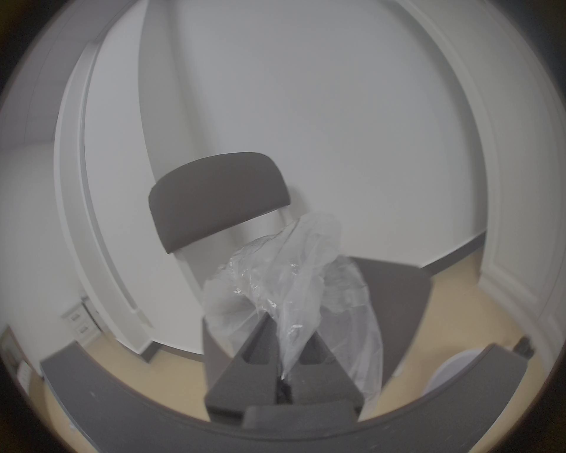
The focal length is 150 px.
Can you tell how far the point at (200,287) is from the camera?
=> 35.5 centimetres.
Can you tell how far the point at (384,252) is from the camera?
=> 59.2 centimetres.
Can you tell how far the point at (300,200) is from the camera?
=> 58.3 centimetres.
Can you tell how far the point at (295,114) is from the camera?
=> 49.2 centimetres.
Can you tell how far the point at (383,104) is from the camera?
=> 42.9 centimetres.
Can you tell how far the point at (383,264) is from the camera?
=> 27.7 centimetres.
